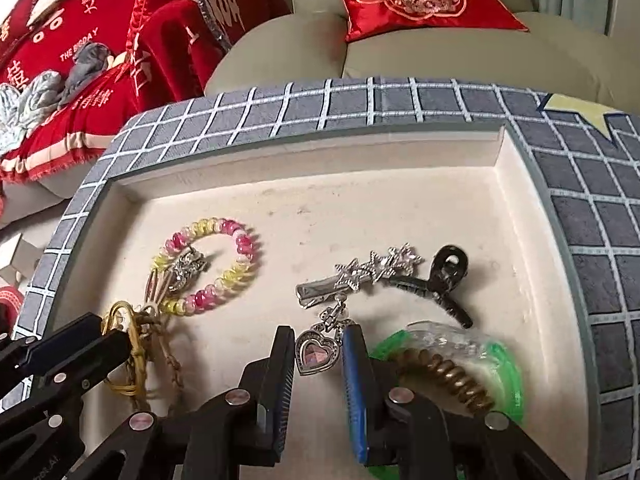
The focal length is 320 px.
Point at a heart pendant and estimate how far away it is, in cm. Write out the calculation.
Location: (317, 352)
Opposite edges: (317, 331), (317, 372)
Size in the image = 372 - 331 = 41 px
True size ~ 1.7 cm
Distance from the camera = focal length * true size / size in the image = 320 * 1.7 / 41 = 13.3 cm
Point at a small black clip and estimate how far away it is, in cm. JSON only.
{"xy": [449, 266], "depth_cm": 13.4}
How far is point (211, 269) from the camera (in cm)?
18.0
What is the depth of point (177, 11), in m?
0.526
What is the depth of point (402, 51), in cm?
47.5
